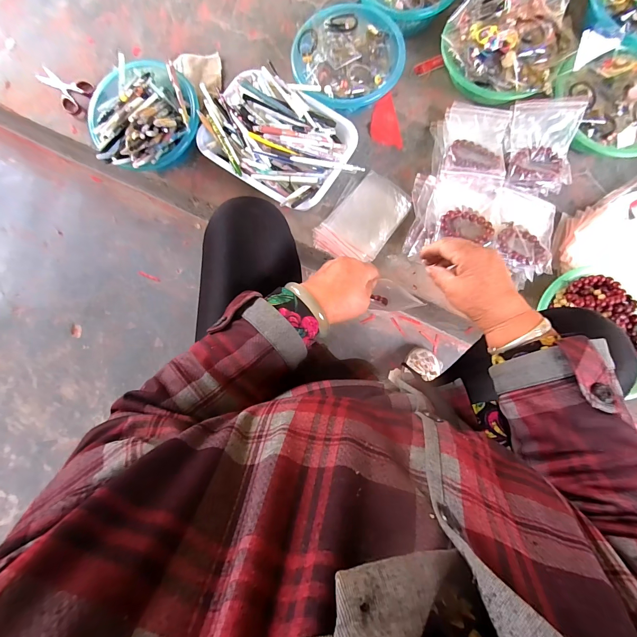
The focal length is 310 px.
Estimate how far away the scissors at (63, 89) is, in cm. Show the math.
Edge pixels: (39, 74), (88, 99)
Actual size across the line of sight ~ 12.8 cm
Size in the image = sqrt((88 - 39)**2 + (99 - 74)**2) = 55 px
Distance = focal length * actual size / size in the image = 310 * 12.8 / 55 = 72.1 cm
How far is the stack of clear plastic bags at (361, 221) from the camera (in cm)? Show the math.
Edge pixels: (390, 180), (334, 257)
Actual size across the line of sight ~ 19.7 cm
Size in the image = sqrt((390 - 334)**2 + (257 - 180)**2) = 95 px
Distance = focal length * actual size / size in the image = 310 * 19.7 / 95 = 64.3 cm
